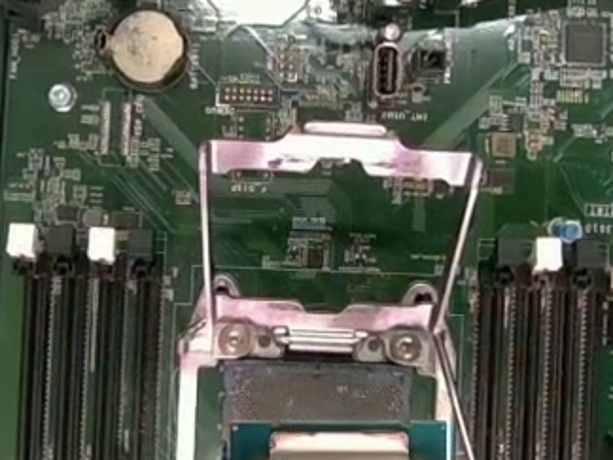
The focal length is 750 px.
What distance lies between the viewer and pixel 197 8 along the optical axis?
0.21 metres

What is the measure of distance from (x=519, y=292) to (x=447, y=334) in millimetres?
23

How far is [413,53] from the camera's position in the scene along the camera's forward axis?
0.675 ft

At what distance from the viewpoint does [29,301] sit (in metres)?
0.20

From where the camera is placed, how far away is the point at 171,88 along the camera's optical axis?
0.685 ft

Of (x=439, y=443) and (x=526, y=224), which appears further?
(x=526, y=224)

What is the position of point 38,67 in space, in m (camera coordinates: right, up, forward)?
(-0.075, 0.046, 0.207)

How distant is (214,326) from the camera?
202mm

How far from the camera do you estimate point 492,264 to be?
198mm

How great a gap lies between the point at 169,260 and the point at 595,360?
0.12 meters

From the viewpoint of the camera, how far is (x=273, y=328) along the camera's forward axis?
0.20 metres

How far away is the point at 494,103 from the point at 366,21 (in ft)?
0.14

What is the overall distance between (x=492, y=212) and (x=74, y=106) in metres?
0.12

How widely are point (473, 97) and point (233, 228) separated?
0.08 m

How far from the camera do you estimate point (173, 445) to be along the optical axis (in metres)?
0.21

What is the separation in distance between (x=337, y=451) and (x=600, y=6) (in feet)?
0.48

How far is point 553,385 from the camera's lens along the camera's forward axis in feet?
0.68

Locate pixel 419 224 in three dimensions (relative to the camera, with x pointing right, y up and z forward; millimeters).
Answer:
(32, 2, 211)

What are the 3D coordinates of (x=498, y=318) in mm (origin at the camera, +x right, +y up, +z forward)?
(53, -24, 208)

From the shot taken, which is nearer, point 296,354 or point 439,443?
point 439,443
